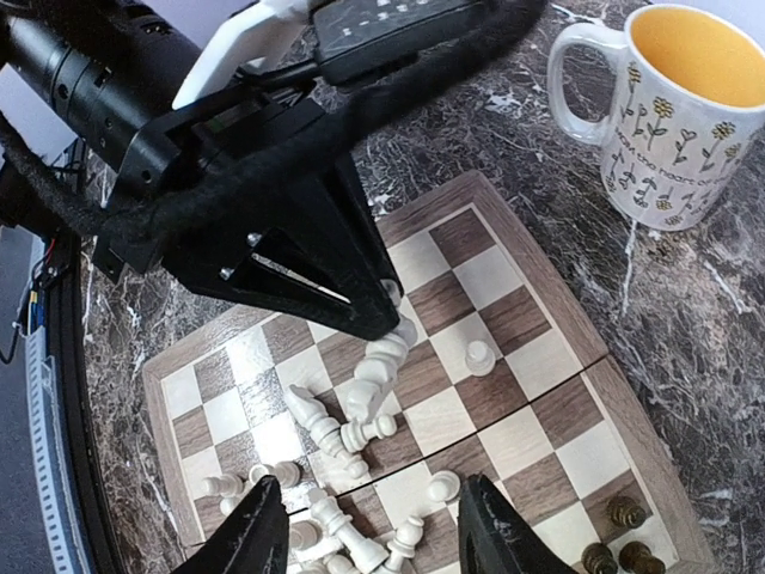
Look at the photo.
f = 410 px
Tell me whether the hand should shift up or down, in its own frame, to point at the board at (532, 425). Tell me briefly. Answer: Move the gripper down.
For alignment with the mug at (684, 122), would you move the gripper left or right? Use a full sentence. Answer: To bring the tool in line with the mug at (684, 122), nudge it right.
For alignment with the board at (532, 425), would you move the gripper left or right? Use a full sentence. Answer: To bring the tool in line with the board at (532, 425), nudge it right.
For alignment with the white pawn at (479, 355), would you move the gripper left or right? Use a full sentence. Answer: To bring the tool in line with the white pawn at (479, 355), nudge it right.
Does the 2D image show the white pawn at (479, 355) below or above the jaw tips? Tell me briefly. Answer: The white pawn at (479, 355) appears above the jaw tips in the 2D image.
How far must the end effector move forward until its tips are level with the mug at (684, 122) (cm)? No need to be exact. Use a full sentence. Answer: To be level with the mug at (684, 122), the gripper must still advance 10 cm.
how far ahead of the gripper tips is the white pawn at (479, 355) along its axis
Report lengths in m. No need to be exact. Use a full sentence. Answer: The forward offset of the white pawn at (479, 355) from the gripper's fingertips along the tool axis is 0.10 m.
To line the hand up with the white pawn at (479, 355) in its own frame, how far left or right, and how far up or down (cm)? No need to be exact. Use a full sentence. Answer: It's 5 cm to the right and 3 cm down in the gripper's frame.
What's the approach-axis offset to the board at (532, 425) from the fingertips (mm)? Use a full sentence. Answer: The along-axis distance from the fingertips to the board at (532, 425) works out to 79 mm.
